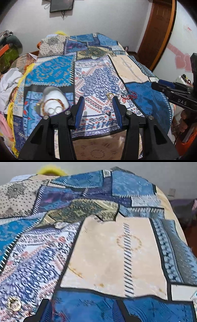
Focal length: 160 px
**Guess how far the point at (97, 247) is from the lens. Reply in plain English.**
Maybe 11.9 in.

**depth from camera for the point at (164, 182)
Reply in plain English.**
About 58.8 in.

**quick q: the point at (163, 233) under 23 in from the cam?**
Yep

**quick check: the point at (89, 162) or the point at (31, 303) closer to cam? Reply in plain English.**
The point at (31, 303) is the nearer one.

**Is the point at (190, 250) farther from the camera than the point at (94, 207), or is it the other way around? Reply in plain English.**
The point at (94, 207), I'd say.

